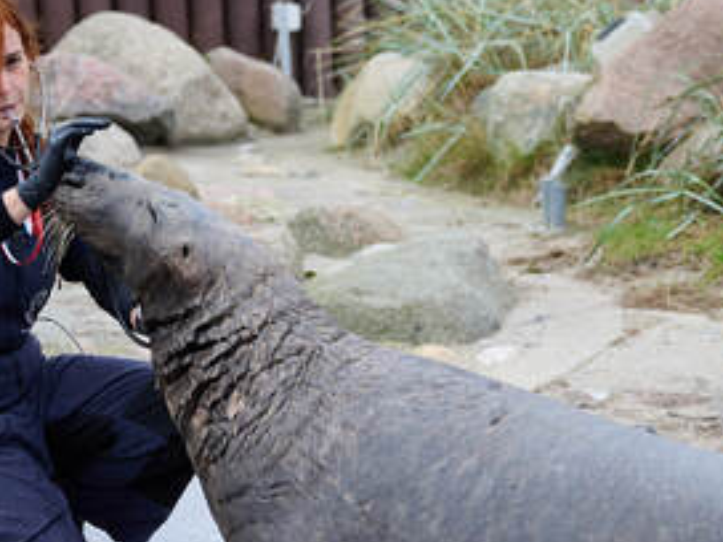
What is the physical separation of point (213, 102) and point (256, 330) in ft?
22.0

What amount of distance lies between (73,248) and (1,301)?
179mm

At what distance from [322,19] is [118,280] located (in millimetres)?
7733

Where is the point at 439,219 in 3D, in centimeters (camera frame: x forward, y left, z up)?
(767, -37, 24)

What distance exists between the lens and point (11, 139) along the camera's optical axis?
11.2ft

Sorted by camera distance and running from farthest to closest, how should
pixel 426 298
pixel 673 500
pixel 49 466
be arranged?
pixel 426 298
pixel 49 466
pixel 673 500

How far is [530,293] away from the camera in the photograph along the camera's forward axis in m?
6.14

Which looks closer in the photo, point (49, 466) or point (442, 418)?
point (442, 418)

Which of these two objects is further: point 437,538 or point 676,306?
point 676,306

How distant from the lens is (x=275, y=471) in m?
2.78

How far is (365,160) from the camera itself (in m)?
9.05

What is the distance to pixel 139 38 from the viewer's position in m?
9.47

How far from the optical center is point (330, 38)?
423 inches

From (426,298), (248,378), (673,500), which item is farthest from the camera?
(426,298)

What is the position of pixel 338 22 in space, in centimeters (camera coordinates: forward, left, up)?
(1080, 14, 161)

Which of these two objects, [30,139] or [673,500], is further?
[30,139]

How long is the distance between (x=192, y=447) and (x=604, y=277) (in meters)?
3.55

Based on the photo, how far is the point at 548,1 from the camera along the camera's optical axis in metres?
9.05

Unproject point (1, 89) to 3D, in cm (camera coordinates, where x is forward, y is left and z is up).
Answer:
(329, 70, 35)

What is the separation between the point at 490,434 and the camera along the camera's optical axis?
8.71ft

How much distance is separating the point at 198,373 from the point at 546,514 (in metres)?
0.76

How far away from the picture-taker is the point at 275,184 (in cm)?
839

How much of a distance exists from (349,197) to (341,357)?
5.24 metres
